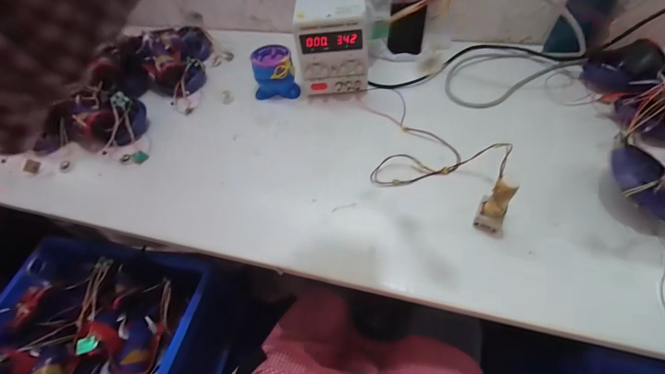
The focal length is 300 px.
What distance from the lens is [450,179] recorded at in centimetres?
47.0

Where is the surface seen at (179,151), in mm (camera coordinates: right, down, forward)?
(-287, -67, 563)

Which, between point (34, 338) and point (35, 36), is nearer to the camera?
point (35, 36)

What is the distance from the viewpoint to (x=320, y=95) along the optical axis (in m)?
0.62

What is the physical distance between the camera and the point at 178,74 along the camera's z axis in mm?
647

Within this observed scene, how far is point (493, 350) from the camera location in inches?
24.02

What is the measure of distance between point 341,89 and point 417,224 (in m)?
0.31

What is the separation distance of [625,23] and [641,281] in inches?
18.87

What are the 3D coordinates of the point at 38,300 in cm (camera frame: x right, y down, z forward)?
(-51.3, 19.8, 52.4)

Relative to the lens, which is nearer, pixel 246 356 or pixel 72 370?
pixel 72 370

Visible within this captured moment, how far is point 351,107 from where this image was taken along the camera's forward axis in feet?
1.96

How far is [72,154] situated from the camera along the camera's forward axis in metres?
0.58

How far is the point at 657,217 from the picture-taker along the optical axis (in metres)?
0.39

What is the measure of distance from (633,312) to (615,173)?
18.1 cm

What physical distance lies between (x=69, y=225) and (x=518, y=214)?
93.3cm

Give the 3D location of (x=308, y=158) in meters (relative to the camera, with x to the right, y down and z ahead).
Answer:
(-0.045, -0.052, 0.554)

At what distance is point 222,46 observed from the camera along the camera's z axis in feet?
2.46

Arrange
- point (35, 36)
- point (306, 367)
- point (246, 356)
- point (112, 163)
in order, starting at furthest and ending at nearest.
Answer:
point (246, 356) > point (112, 163) > point (306, 367) > point (35, 36)

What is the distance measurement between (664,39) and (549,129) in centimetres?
28.6

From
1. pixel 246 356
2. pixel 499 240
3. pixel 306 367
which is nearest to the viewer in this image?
pixel 499 240

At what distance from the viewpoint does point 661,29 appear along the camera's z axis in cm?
53.7

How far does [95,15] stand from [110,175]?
51.1cm

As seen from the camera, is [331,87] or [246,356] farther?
[246,356]
